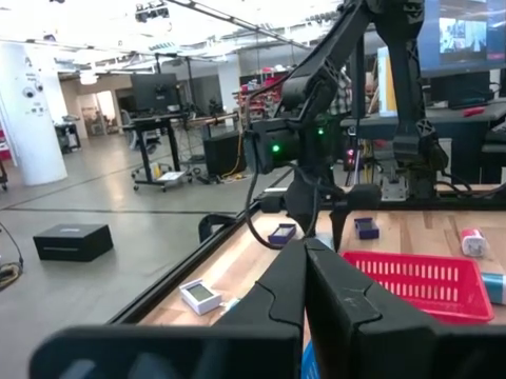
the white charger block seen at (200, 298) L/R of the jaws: left
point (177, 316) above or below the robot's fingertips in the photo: below
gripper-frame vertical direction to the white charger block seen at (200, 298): down
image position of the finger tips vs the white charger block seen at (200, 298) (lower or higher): higher
